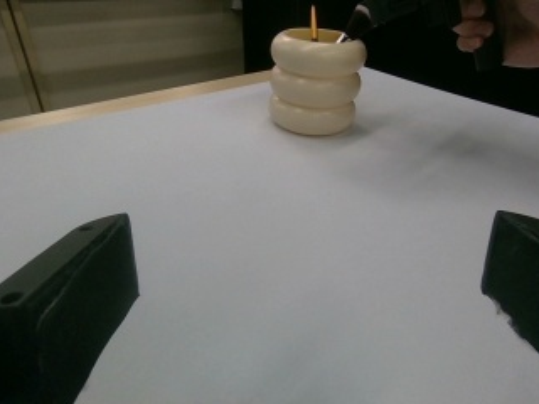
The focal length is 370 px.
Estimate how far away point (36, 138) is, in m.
0.367
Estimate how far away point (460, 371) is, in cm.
18.7
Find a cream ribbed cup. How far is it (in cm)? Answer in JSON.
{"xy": [315, 83], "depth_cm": 37.5}
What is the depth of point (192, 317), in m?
0.204
